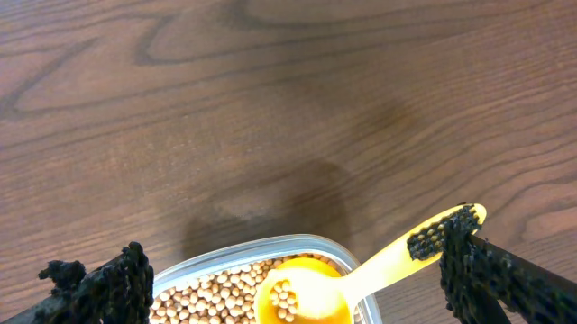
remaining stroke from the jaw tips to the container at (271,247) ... 7 centimeters
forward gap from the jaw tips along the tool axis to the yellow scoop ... 6 centimeters
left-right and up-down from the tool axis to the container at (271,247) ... Left 1 centimeter, down 6 centimeters
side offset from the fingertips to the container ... Left 1 centimeter
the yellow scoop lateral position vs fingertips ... Right 3 centimeters
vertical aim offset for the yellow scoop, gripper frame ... Down 8 centimeters
